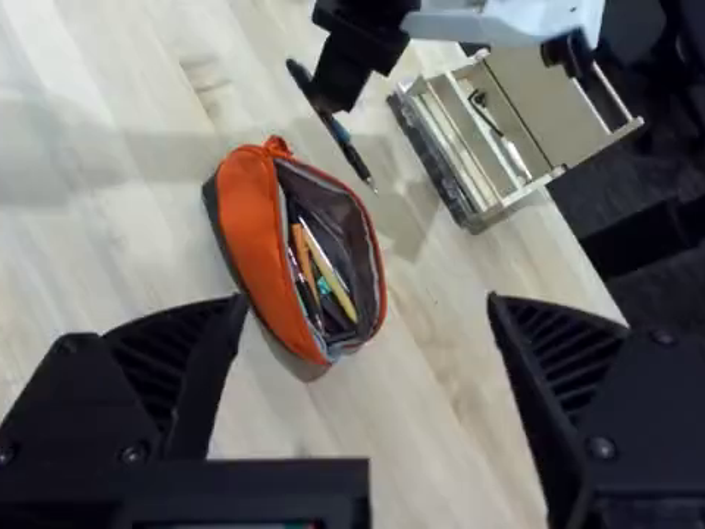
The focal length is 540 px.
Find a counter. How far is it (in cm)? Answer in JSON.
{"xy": [18, 191], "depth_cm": 47.3}
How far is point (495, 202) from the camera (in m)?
0.635
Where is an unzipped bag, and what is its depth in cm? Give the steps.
Position in the image: (300, 271)
Opposite edges: (238, 147), (363, 343)
Span in the image = √((363 - 238)² + (343 - 147)²) = 232 px
True span ≈ 21.9 cm
Distance from the camera = focal length × true span / span in the image = 540 × 21.9 / 232 = 51.0 cm
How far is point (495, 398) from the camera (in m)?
0.609
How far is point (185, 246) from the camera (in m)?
0.519
